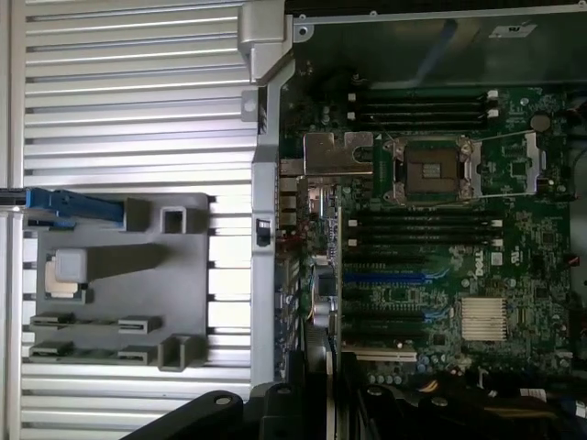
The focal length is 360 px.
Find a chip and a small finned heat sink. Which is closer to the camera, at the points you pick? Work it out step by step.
Chip: at (69, 273), depth ≈ 29.5 cm
Small finned heat sink: at (483, 317), depth ≈ 37.2 cm
Compare the depths: 29.5 < 37.2
Answer: chip
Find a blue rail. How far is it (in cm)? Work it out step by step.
Location: (74, 206)
Edge pixels: (73, 217), (76, 192)
Apparent span = √((76 − 73)² + (217 − 192)²) = 25 px
Real span ≈ 2.3 cm
Distance from the camera = focal length × real span ÷ apparent span = 360 × 2.3 ÷ 25 = 33.1 cm
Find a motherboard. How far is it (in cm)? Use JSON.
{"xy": [459, 276], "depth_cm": 38.6}
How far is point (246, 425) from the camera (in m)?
0.086
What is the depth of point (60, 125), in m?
0.464
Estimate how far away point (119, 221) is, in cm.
40.8
